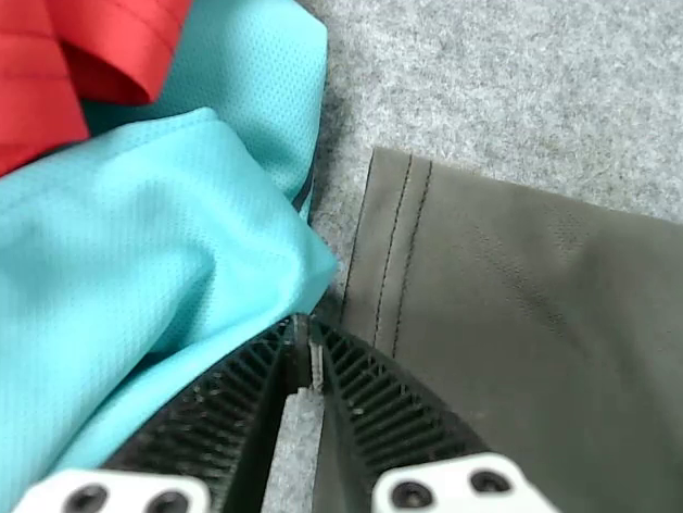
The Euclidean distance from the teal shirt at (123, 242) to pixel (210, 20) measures 6.6 centimetres.
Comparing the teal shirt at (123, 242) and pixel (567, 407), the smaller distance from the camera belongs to the teal shirt at (123, 242).
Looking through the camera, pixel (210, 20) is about 13.5 centimetres away.
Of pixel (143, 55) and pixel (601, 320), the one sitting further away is pixel (601, 320).
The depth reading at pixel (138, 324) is 11.8 centimetres.
